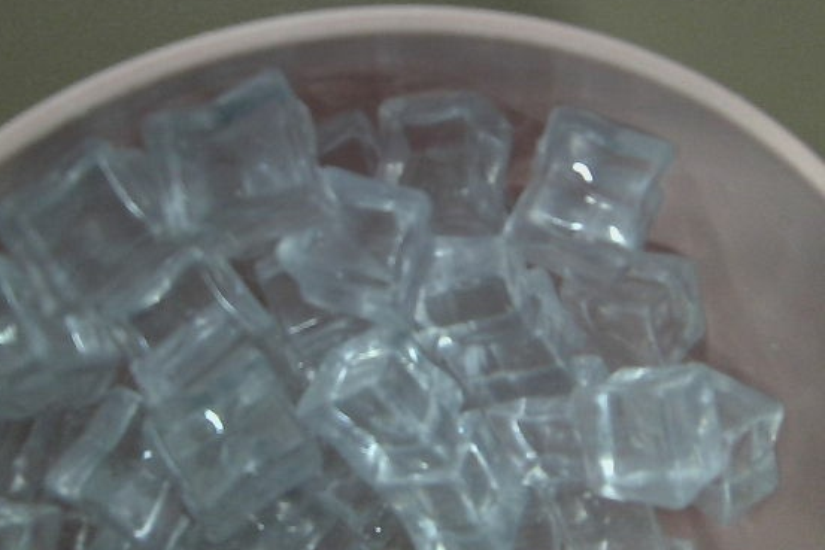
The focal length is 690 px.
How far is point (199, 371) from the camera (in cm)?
12.8
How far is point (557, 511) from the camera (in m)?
0.151
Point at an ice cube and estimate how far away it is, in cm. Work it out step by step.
Pixel: (648, 424)
Edge pixels: (638, 369), (665, 508)
Size in pixels = √((665 − 638)² + (508 − 369)²) = 142 px
True size ≈ 3.0 cm
Depth = focal length × true size ÷ size in pixels = 690 × 3.0 ÷ 142 = 14.6 cm
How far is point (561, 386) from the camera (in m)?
0.145
